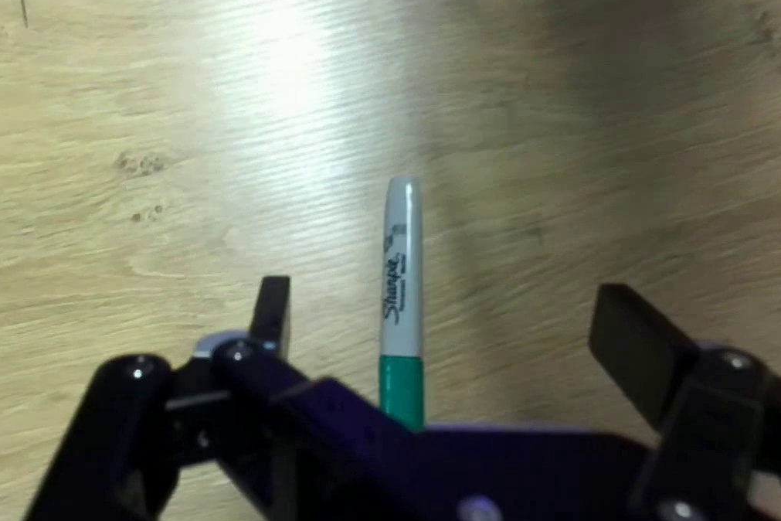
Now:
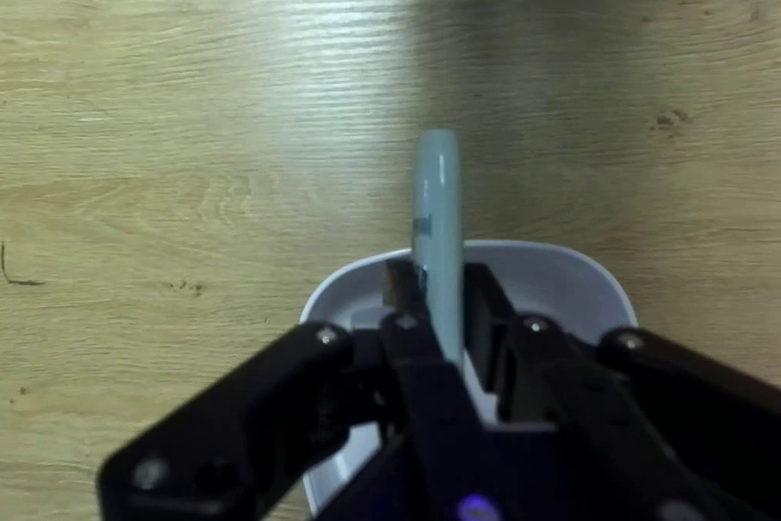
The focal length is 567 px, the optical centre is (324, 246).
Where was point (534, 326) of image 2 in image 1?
on the gripper
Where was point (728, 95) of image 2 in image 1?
out of view
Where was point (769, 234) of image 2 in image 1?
out of view
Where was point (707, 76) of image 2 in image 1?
out of view
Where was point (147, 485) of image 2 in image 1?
on the gripper
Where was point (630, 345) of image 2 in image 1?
on the gripper
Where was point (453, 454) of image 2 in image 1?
on the gripper
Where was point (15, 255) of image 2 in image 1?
out of view
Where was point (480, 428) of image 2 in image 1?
on the gripper
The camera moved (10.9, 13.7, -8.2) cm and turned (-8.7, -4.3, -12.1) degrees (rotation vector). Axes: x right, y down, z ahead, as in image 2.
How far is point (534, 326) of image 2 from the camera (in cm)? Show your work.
Same point in image 1: it moves with the camera, so can't triangulate
Depth by eye ≈ 12.6 cm
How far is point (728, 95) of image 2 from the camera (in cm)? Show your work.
Same point in image 1: out of view, so can't triangulate
Depth by eye ≈ 33.6 cm
